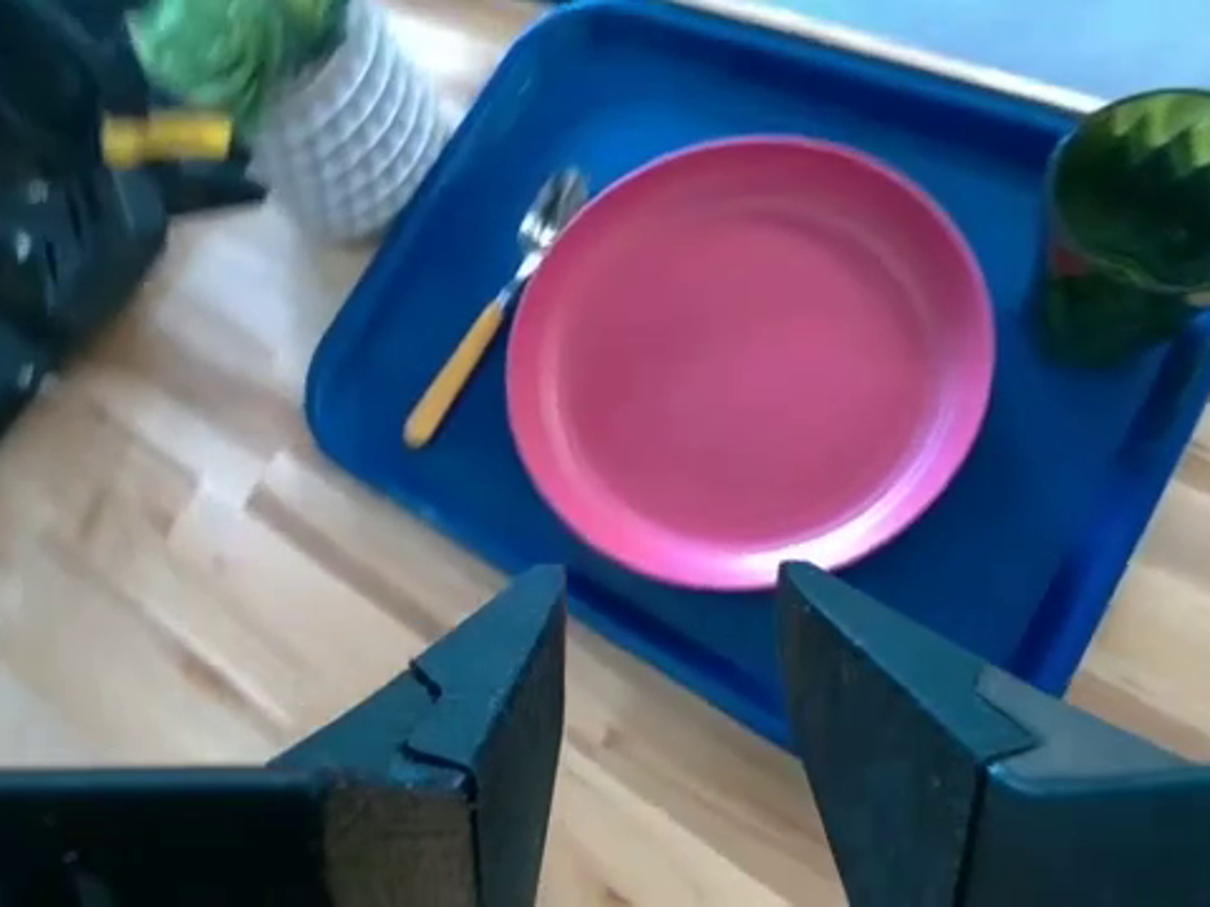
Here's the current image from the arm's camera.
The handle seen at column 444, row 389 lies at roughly 19.8 in from the camera.
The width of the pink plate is 9.8 in.
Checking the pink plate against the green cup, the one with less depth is the green cup.
